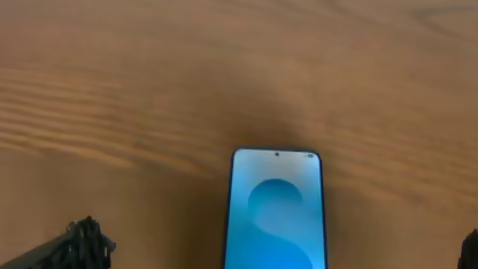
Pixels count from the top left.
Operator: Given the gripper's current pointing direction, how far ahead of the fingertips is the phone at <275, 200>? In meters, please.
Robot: 0.164 m.
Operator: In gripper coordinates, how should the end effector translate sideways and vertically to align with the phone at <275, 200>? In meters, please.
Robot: 0.006 m to the left and 0.114 m down.
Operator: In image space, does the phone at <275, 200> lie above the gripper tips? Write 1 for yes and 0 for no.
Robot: 1.
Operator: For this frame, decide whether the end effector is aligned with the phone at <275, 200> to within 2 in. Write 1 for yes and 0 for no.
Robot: 0
